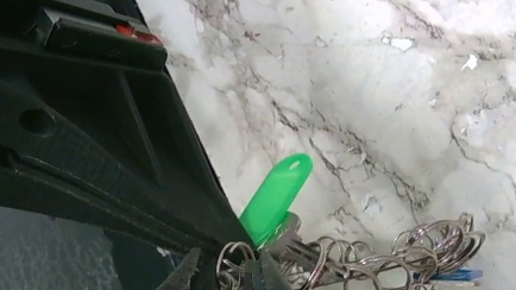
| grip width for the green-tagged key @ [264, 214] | 13 mm |
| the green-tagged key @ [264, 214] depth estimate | 172 mm |
